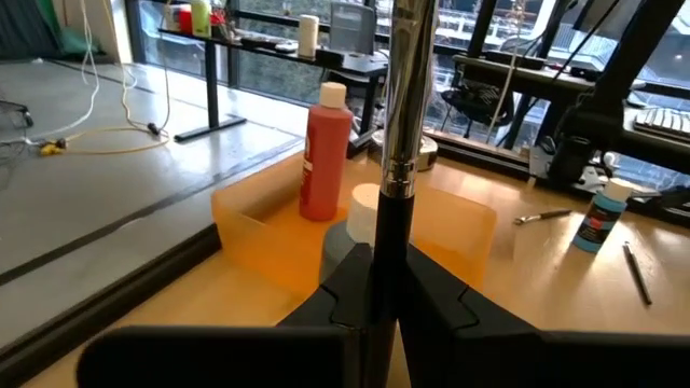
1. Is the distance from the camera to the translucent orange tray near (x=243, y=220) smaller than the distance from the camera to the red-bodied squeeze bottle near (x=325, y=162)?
yes
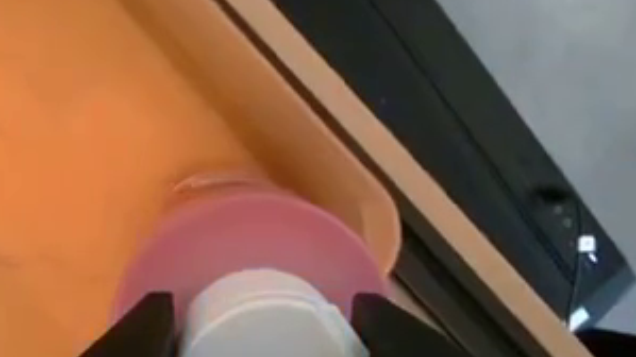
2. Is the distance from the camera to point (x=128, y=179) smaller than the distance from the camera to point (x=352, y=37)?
yes
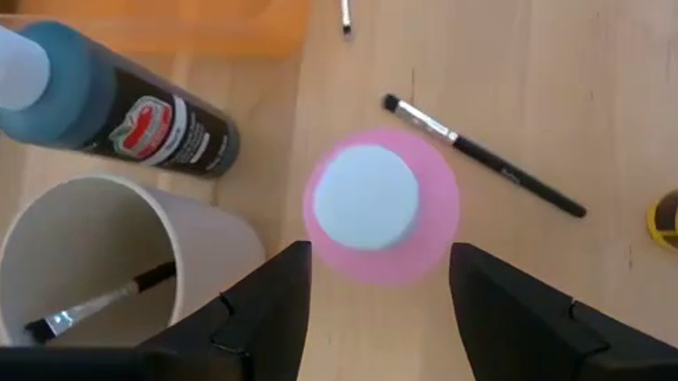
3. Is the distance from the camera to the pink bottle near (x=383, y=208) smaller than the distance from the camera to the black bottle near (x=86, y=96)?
yes
